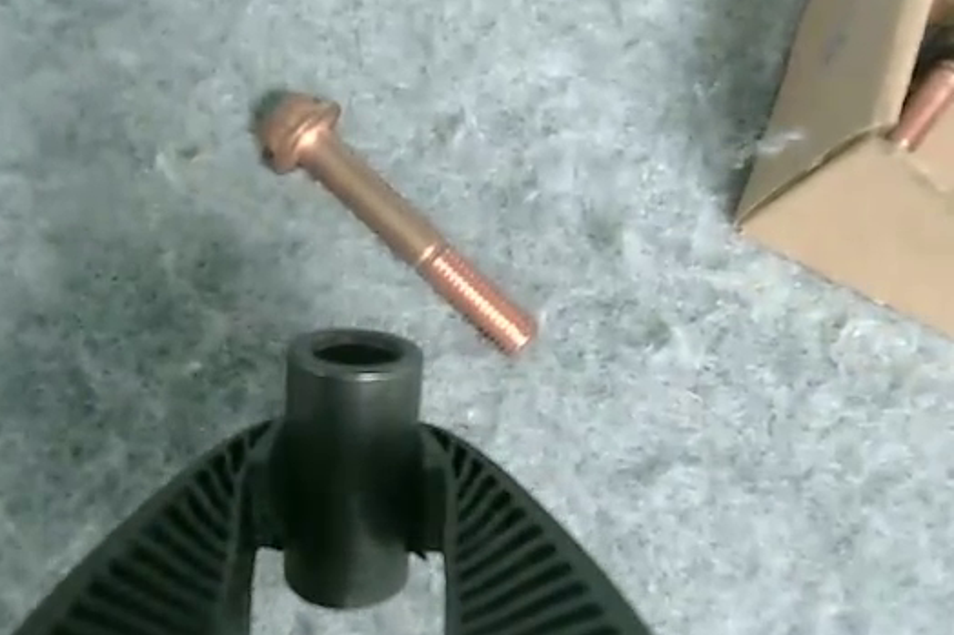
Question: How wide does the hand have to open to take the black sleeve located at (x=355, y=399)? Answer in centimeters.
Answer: 2.2cm

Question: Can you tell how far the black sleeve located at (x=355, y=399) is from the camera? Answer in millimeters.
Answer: 110mm

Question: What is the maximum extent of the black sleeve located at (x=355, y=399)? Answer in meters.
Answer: 0.040m

